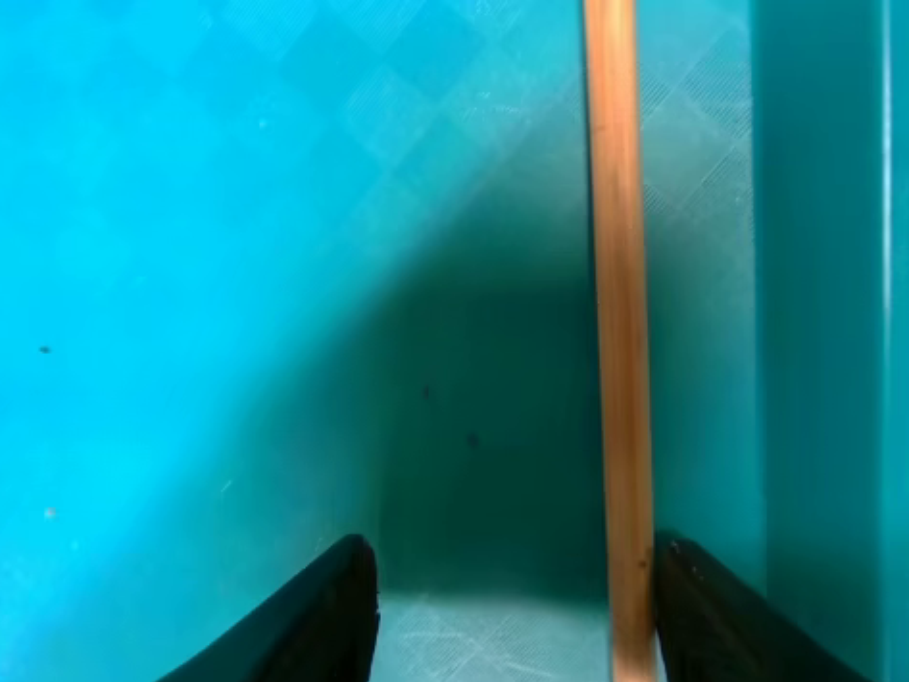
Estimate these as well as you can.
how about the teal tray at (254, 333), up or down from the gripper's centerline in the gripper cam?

up

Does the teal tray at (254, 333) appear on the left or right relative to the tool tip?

left

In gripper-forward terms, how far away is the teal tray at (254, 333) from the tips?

0.9 inches

